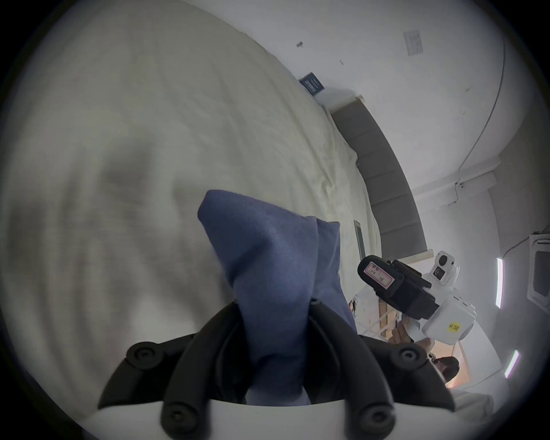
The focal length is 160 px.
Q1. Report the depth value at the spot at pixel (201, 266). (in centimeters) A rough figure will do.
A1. About 12 centimeters from the camera.

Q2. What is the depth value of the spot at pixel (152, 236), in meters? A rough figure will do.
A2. It's about 0.10 meters away.

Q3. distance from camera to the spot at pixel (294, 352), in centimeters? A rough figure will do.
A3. The spot at pixel (294, 352) sits about 7 centimeters away.

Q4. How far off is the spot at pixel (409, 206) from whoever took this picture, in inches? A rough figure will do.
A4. I'd say 27 inches.

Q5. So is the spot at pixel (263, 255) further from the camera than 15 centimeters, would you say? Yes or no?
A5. no

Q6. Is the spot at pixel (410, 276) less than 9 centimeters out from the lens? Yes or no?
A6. no

